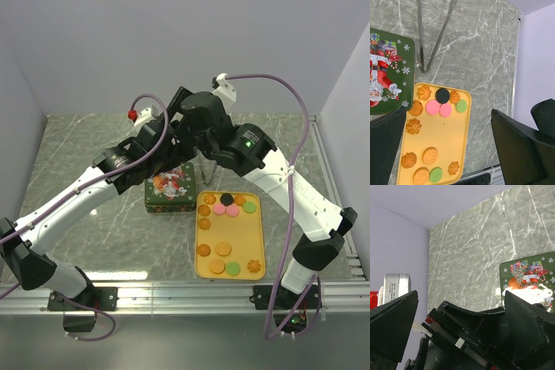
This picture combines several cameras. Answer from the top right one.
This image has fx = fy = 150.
1. How far forward, along the gripper's axis, is the cookies seen at (433,106) from the tips of the jaws?
In the gripper's forward direction, the gap from the tips to the cookies seen at (433,106) measures 6.7 in.
2. 6.3 in forward along the gripper axis — would that still leave it short of the tray seen at (447,133)? (yes/no)
no
3. Could you tell me how far to the left or right the cookies seen at (433,106) is from the fingers?
Taken left-right from the claw, the cookies seen at (433,106) is located 2.2 in to the left.
4. Which way should the end effector shift to line up with the tray seen at (447,133), left or right?
To bring the tool in line with the tray seen at (447,133), nudge it left.
